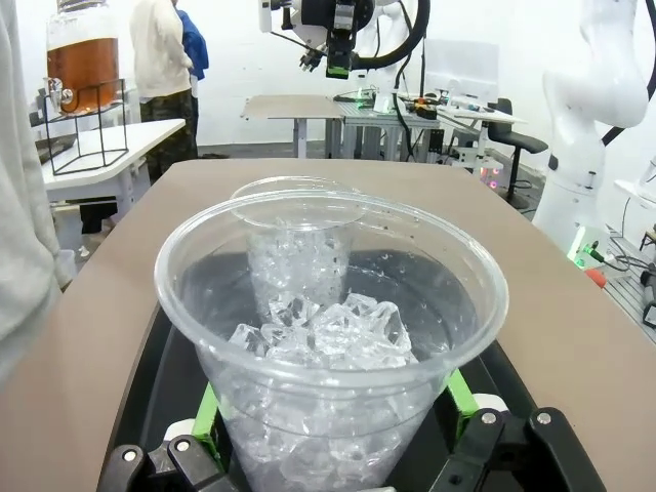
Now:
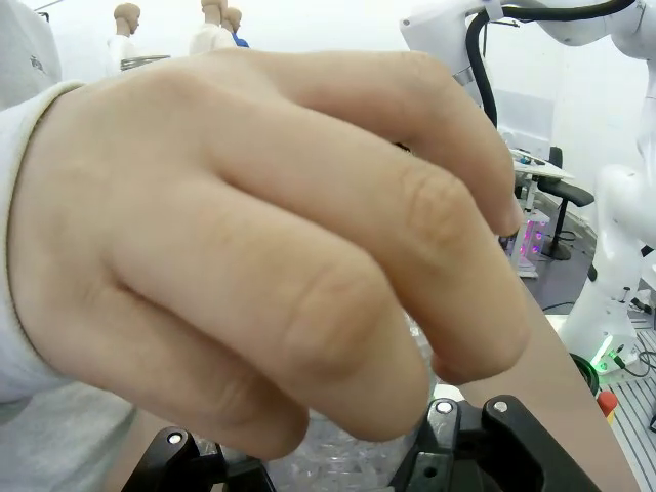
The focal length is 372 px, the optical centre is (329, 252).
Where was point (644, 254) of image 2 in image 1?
[605, 143]
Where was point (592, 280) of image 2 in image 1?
[554, 168]
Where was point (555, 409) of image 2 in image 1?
[539, 275]
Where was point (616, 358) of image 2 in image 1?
[593, 252]
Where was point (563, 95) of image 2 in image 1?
[509, 51]
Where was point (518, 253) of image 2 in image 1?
hidden
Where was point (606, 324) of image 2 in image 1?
[576, 214]
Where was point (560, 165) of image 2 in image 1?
[510, 114]
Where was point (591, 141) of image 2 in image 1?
[540, 92]
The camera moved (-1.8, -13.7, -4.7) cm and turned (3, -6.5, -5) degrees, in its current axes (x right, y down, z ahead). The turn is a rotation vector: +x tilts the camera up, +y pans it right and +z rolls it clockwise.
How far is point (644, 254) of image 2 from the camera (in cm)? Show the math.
Same point in image 1: (605, 143)
Lens distortion: too large to triangulate
Estimated depth ≈ 54.3 cm
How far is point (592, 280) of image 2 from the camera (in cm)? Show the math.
Same point in image 1: (554, 168)
Lens distortion: too large to triangulate
Estimated depth ≈ 59.1 cm
